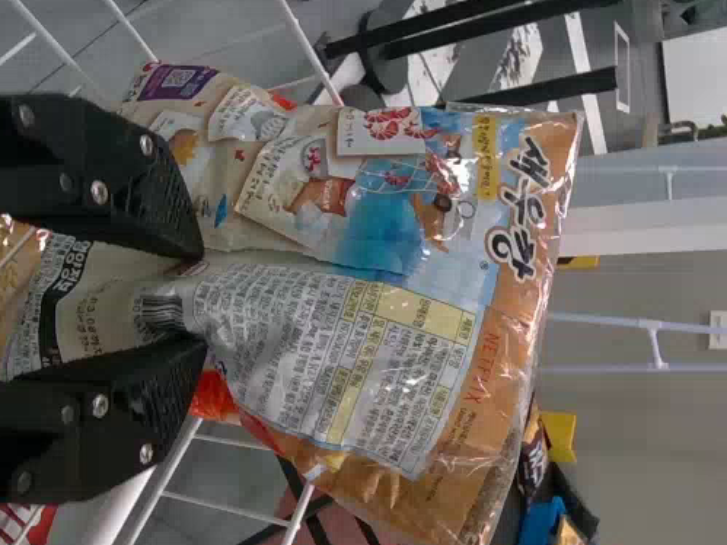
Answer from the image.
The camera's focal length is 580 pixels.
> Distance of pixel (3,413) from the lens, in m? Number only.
0.103
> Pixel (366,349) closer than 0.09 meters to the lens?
No
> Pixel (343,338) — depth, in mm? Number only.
148
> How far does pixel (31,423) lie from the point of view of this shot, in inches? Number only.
4.3
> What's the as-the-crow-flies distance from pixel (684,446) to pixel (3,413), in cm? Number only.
146.2
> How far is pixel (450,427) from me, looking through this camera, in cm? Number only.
14.5
